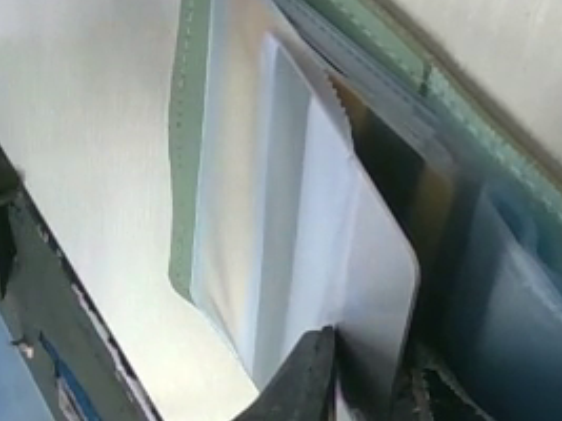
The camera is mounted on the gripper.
What's the depth of the surface at (125,266) in this frame? Round it. Use a full sentence. The camera's distance to the surface at (125,266) comes out to 28 centimeters.
Looking at this photo, is the surface at (310,253) farther from the camera than the surface at (487,190)? True or false? True.
If I'm looking through this camera, how far away is the surface at (514,167)? Round it. Use a full sentence. Along the camera's viewing axis, the surface at (514,167) is 11 centimeters out.
the surface at (388,342) further than 20 centimeters from cam
True or false? False.
Estimate how far from the lens the surface at (64,186) is. Round it. Use a full sentence. The image puts the surface at (64,186) at a depth of 32 centimeters.
Guess how far the surface at (142,13) is from the lens. Round it. Use a full sentence. The surface at (142,13) lies at roughly 21 centimeters from the camera.
I want to know how far the surface at (310,253) is from the surface at (487,190). Round it. Reply in plain English. Straight-line distance, the surface at (310,253) to the surface at (487,190): 4 centimeters.
